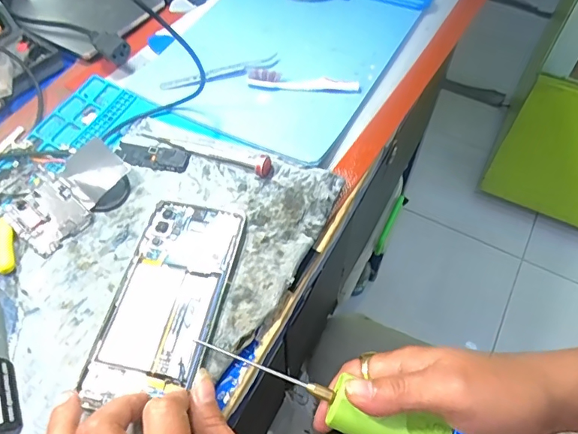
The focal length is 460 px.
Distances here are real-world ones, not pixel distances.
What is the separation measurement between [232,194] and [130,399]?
6.80 inches

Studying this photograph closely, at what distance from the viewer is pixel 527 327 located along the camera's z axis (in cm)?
122.6

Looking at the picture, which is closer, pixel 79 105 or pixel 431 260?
pixel 79 105

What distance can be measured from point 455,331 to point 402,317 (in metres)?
0.171

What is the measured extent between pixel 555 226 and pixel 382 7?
1059 millimetres

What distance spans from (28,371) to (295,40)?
0.386 m

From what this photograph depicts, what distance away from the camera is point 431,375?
0.268 metres

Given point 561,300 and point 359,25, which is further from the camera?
point 561,300

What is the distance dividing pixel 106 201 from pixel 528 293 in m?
1.193

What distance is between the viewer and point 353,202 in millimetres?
398

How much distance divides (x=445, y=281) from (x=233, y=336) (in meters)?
1.233

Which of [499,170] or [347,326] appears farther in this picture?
[499,170]

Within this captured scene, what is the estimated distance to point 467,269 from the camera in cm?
138.2

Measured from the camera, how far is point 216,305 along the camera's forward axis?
12.59 inches

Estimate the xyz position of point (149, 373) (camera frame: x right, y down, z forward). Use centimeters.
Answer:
(-8.9, 9.9, 29.5)

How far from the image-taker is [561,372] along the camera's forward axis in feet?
0.905

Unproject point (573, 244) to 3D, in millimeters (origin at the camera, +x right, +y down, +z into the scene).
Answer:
(788, 76, 1285)

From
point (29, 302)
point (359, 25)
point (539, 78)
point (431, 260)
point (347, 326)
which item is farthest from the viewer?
point (431, 260)

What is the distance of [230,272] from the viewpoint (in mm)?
336

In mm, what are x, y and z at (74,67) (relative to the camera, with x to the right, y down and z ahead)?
(-220, -154, 476)

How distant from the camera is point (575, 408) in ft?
0.900

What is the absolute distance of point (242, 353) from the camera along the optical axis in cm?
31.6

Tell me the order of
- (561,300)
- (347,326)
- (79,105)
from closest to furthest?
(79,105) → (347,326) → (561,300)
